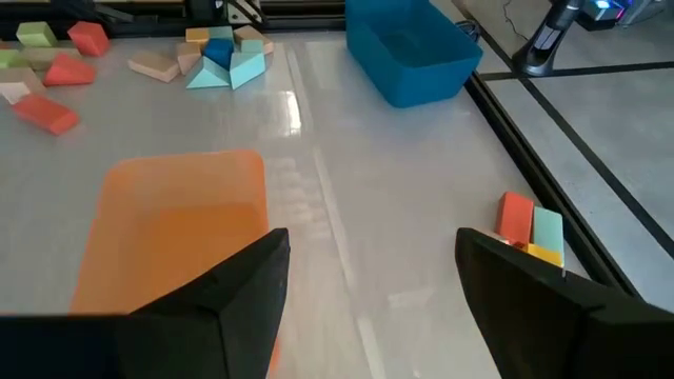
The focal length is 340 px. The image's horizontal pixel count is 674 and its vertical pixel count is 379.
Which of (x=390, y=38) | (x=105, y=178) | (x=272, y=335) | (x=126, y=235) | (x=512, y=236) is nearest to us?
(x=272, y=335)

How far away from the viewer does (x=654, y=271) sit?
1.303 meters

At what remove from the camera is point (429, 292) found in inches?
12.18

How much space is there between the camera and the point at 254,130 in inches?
16.27

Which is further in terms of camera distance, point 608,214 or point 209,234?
point 608,214

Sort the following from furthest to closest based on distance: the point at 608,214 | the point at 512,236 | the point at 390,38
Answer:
the point at 608,214 > the point at 390,38 > the point at 512,236

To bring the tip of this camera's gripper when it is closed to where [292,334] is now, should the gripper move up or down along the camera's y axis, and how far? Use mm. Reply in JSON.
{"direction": "down", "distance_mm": 98}

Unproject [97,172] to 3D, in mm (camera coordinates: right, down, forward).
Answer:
(-250, -19, 357)

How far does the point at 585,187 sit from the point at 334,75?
1.539 metres

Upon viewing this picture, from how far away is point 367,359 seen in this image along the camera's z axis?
0.272m

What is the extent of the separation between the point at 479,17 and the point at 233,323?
290.2 centimetres

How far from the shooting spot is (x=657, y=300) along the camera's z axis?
1.238 meters

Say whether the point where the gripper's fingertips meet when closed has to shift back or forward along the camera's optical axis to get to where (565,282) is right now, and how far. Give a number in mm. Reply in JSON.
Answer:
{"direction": "back", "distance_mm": 41}

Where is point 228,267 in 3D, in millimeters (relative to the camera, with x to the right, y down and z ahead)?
(-24, 17, 77)

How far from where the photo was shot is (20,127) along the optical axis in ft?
1.260

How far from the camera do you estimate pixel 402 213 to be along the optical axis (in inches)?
14.12

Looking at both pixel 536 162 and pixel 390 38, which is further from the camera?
pixel 390 38

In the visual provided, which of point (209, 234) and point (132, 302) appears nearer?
point (132, 302)

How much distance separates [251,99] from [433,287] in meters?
0.317

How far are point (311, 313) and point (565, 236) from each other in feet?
0.895

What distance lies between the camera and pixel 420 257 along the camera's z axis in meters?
0.330

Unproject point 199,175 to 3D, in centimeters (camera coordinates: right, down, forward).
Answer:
(-12.3, -1.4, 31.0)

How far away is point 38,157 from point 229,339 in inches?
16.77

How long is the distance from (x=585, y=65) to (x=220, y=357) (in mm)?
2798

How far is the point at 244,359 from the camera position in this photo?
0.072 meters

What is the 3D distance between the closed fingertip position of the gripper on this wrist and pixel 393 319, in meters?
0.208

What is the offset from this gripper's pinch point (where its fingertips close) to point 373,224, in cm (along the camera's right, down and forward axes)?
(2.7, 1.6, 23.8)
